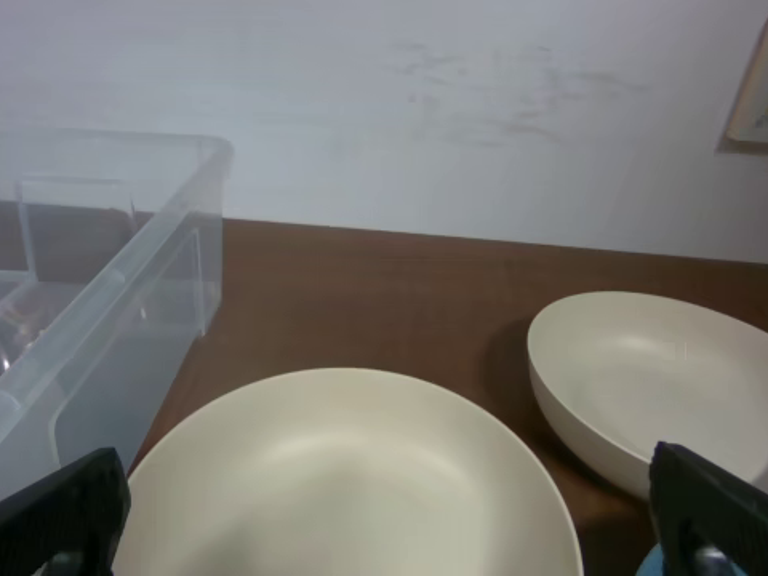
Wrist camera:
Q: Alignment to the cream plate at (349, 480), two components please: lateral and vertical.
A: 1.7 cm to the left, 15.9 cm down
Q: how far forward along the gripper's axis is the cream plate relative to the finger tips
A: 15.8 cm
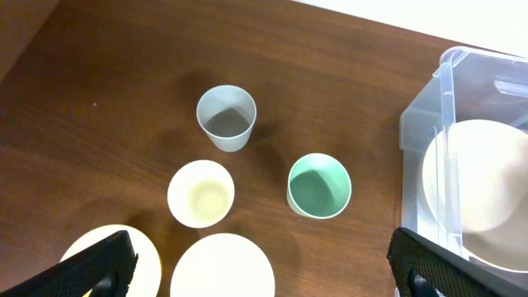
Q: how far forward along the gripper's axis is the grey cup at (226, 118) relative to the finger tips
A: 32.5 cm
